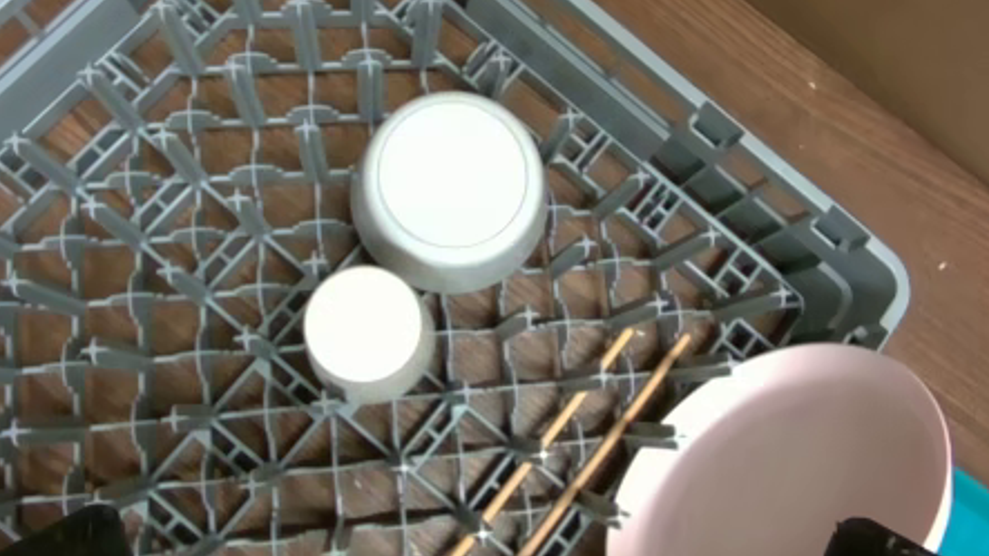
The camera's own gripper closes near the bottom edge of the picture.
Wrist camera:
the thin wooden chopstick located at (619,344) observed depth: 47.2 centimeters.
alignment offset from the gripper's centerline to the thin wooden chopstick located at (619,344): Right by 9.1 centimeters; down by 16.7 centimeters.
